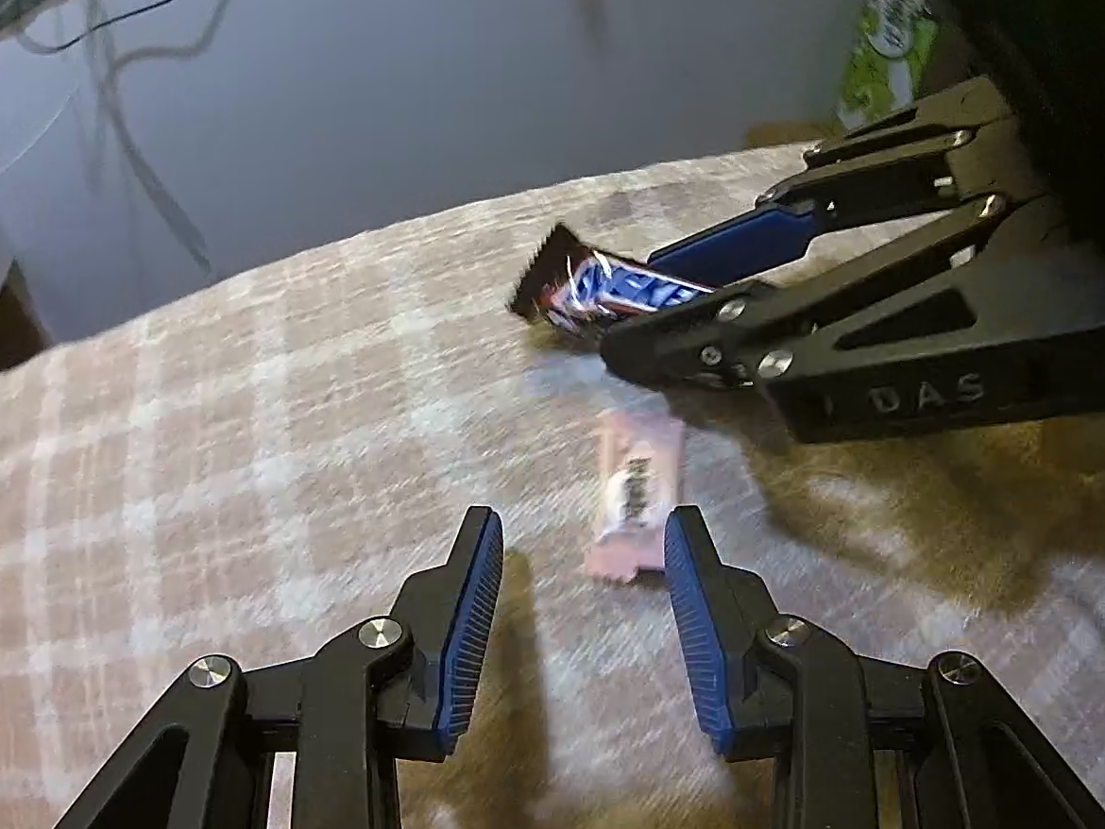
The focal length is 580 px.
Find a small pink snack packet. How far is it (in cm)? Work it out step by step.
Location: (633, 491)
Opposite edges: (599, 494), (682, 501)
Size in pixels = √((682 - 599)² + (501 - 494)²) = 83 px
Actual size ≈ 2.1 cm
Depth = focal length · actual size / size in pixels = 580 · 2.1 / 83 = 14.7 cm
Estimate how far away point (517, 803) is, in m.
0.10
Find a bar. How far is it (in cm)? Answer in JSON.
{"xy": [595, 294], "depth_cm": 16.7}
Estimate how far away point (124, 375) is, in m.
0.16
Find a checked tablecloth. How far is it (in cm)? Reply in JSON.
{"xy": [264, 455], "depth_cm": 14.8}
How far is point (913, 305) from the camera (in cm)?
8.5
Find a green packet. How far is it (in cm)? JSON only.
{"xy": [883, 59], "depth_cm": 65.3}
